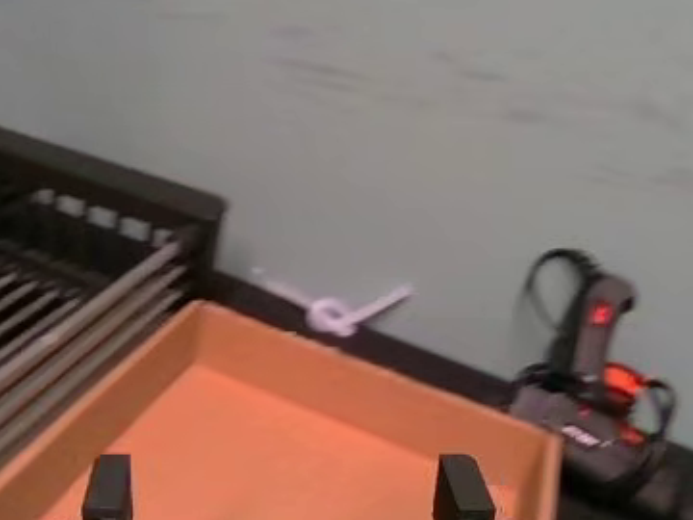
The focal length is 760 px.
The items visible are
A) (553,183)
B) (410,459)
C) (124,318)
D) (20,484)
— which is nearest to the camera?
(20,484)

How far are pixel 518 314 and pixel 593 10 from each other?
0.18m

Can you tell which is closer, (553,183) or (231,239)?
(553,183)

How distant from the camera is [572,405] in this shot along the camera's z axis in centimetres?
40.2

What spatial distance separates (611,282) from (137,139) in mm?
325

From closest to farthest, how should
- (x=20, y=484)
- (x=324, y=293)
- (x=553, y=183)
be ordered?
(x=20, y=484), (x=553, y=183), (x=324, y=293)

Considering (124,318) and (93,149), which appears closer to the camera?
(124,318)

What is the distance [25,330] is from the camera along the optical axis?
0.42m

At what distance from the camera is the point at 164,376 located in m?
0.40

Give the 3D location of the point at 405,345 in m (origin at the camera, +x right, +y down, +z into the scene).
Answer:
(0.037, 0.056, 0.504)

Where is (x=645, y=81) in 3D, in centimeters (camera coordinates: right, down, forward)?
(15.1, -9.1, 40.3)

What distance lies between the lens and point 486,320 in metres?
0.48

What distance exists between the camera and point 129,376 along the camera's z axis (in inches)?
14.11

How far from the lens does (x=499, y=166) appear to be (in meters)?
0.45

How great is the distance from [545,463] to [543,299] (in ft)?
0.41

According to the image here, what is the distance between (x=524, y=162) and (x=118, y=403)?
257 mm

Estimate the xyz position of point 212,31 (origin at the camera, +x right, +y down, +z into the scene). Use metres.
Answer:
(-0.086, -0.147, 0.481)

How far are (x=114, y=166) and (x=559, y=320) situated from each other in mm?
281

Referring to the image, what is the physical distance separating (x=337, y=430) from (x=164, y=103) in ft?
0.84

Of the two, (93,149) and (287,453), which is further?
(93,149)

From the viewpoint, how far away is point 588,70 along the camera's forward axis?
0.41 meters

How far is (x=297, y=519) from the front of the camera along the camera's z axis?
1.138ft

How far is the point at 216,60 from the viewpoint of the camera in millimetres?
487
